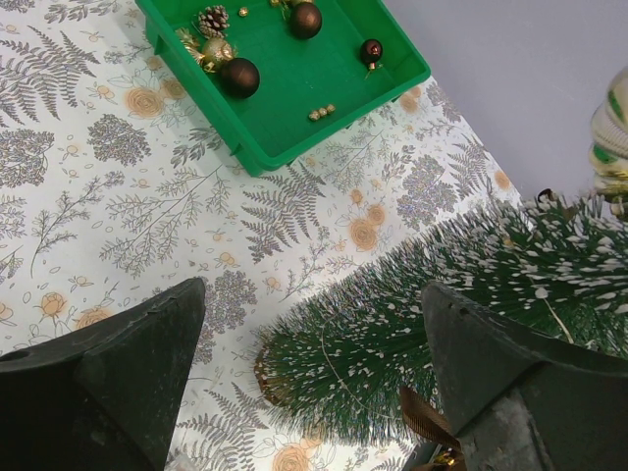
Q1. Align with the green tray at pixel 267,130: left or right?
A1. Left

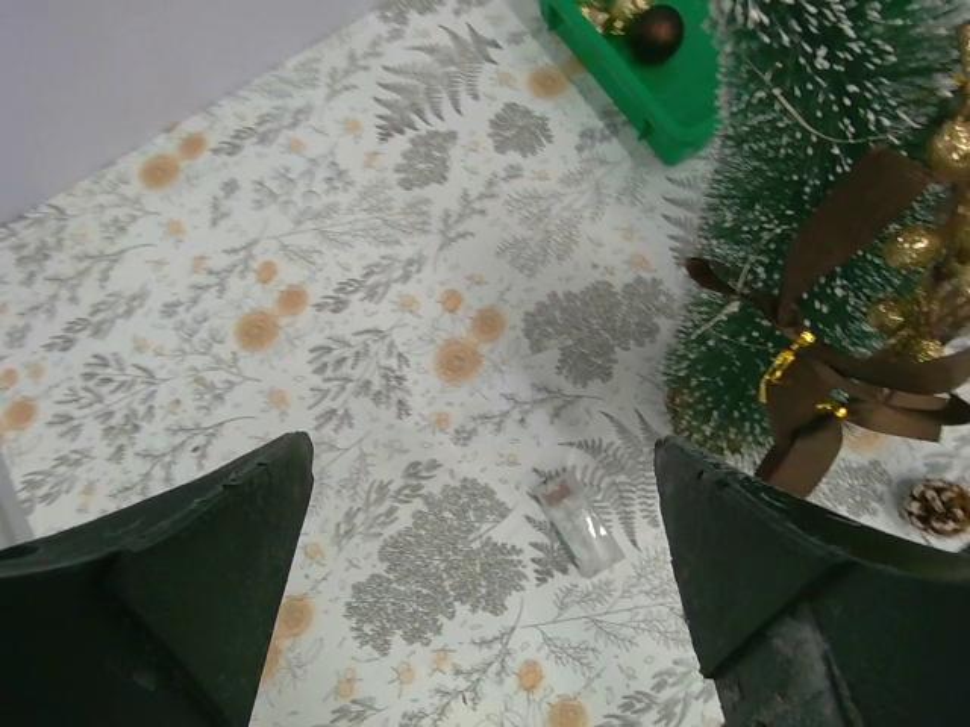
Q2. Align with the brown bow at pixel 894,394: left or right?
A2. Right

